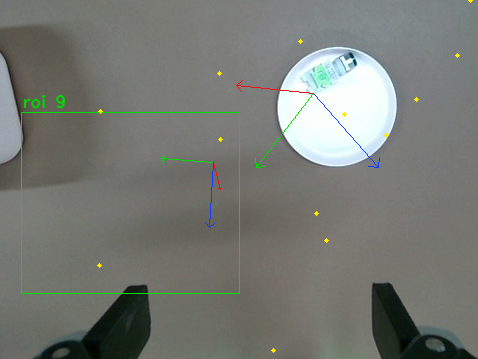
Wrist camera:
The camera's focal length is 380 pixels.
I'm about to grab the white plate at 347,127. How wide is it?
0.186 meters
